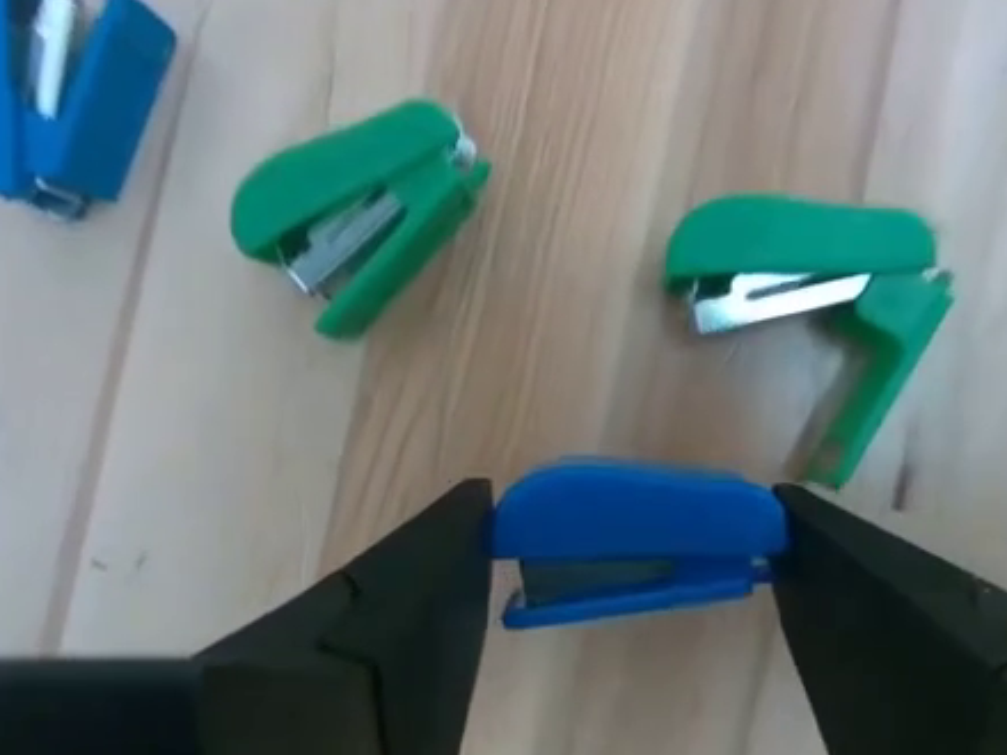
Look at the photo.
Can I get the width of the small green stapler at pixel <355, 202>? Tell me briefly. Approximately 3.6 cm.
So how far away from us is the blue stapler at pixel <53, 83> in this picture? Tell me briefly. Somewhere near 12.1 cm.
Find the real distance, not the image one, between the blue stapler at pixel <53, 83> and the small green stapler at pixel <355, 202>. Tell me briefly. It's about 5.6 cm.
